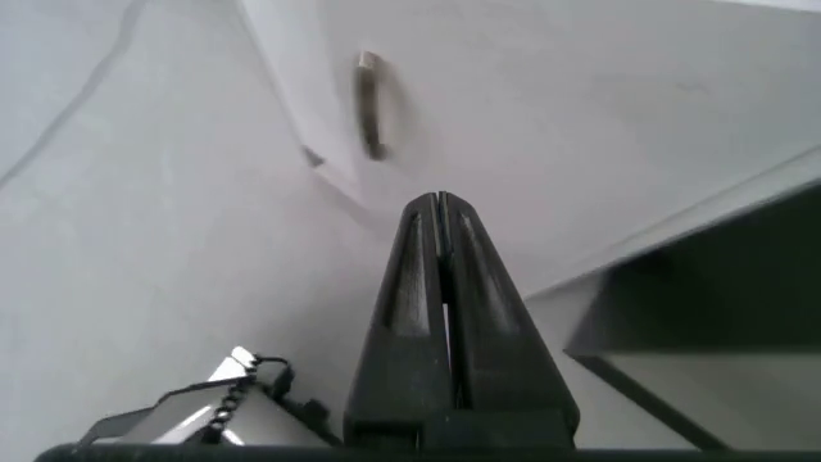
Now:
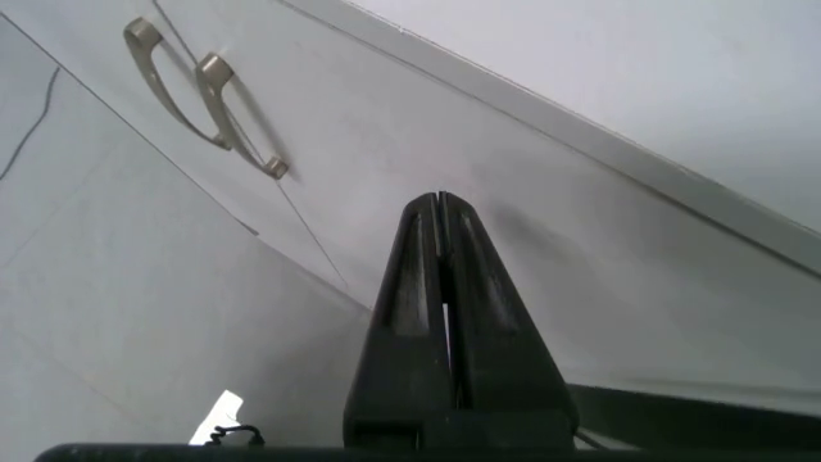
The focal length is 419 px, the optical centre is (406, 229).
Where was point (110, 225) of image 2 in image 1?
[180, 149]
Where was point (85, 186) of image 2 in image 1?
[158, 113]
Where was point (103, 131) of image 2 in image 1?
[176, 64]
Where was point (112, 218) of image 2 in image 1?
[182, 143]
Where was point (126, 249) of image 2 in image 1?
[193, 172]
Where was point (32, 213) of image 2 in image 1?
[110, 133]
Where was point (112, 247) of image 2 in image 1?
[180, 169]
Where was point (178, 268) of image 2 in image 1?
[241, 193]
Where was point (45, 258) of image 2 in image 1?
[120, 174]
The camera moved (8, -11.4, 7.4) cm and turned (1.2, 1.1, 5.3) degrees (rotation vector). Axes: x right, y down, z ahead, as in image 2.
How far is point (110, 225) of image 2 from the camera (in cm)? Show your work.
Match in image 1: (180, 149)
Lens distortion: small
With the camera's turn undone = (180, 149) rotated by (-1.2, -1.1, -5.3) degrees = (164, 179)
Shift in x = 164 - 110 = 54 px
Pixels from centre = 164 - 406 = -242 px
Depth = (focal length * move right - pixels from centre * move ahead) / shift = (419 * 8 - (-242) * 7.4) / 54 = (3352 - (-1790.8)) / 54 = 5142.8 / 54 = 95.2 cm
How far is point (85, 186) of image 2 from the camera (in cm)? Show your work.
Match in image 1: (158, 113)
Lens distortion: small
With the camera's turn undone = (158, 113) rotated by (-1.2, -1.1, -5.3) degrees = (139, 145)
Shift in x = 139 - 85 = 54 px
Pixels from centre = 139 - 406 = -267 px
Depth = (focal length * move right - pixels from centre * move ahead) / shift = (419 * 8 - (-267) * 7.4) / 54 = (3352 - (-1975.8)) / 54 = 5327.8 / 54 = 98.7 cm
